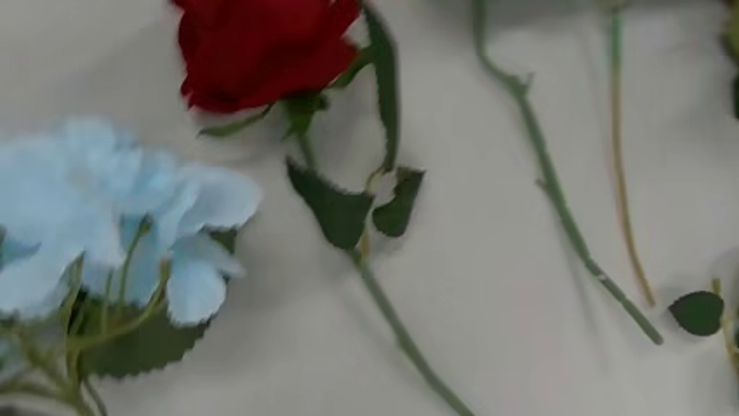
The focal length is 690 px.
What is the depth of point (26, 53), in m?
0.288
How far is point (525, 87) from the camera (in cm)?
38.1
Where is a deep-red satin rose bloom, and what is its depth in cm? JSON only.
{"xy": [247, 21], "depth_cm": 26.6}
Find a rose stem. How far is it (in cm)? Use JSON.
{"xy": [520, 91], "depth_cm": 38.0}
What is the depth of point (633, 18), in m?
0.411
